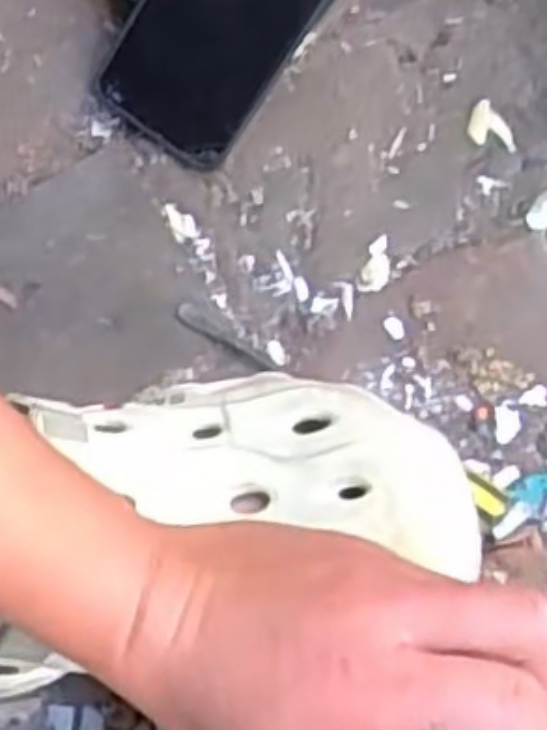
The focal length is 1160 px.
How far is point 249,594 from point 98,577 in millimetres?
44

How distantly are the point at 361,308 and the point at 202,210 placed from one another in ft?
0.29

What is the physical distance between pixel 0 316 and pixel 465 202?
22.3 cm

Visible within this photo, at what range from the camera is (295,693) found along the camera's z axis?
1.067 ft

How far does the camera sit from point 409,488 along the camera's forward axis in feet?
1.26

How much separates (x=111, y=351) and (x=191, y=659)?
21.9cm

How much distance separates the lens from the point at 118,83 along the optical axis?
538 mm

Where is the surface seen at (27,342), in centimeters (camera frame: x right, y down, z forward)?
(-11.4, -1.0, 53.1)

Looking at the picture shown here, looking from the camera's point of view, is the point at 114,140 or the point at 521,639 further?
the point at 114,140

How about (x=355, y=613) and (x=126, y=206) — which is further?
(x=126, y=206)

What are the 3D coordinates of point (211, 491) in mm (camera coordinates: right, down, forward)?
(-22, 44, 409)

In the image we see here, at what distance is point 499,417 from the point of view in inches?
20.77

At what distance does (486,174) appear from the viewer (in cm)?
55.2

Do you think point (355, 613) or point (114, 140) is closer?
point (355, 613)

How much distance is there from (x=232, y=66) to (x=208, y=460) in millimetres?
197

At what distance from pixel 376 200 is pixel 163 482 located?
199 millimetres

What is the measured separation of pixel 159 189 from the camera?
543mm

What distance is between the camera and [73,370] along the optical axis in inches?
20.88

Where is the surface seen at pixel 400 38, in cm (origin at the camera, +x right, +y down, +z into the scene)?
(6.2, -16.0, 56.4)

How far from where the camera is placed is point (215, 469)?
1.349ft

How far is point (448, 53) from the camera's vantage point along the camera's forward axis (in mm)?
564
